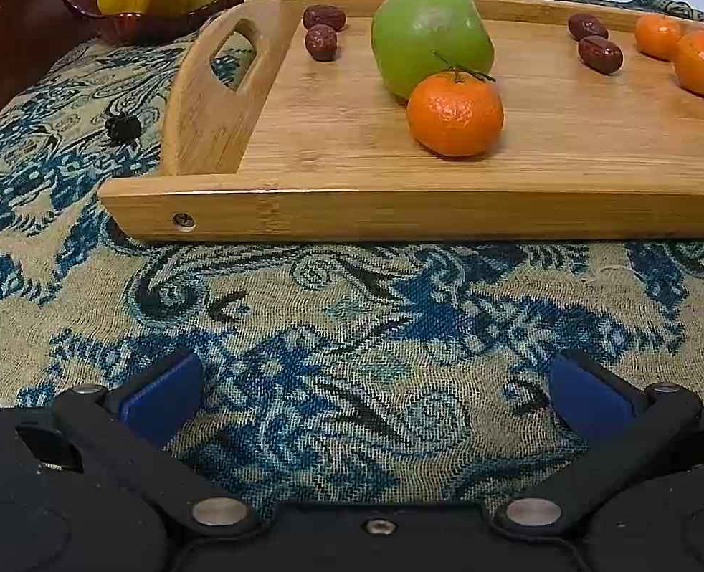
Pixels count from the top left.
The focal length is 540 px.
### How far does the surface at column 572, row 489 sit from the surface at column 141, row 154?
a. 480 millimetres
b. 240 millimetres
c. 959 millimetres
b

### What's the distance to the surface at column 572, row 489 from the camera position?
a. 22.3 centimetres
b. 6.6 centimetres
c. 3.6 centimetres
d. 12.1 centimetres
b

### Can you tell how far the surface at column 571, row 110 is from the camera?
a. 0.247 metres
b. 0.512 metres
a

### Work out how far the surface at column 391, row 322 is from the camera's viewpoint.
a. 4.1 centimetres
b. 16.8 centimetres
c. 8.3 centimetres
b

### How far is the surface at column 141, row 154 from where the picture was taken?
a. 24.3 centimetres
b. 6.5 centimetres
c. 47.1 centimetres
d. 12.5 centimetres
a

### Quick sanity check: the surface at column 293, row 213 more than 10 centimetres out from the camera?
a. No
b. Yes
b

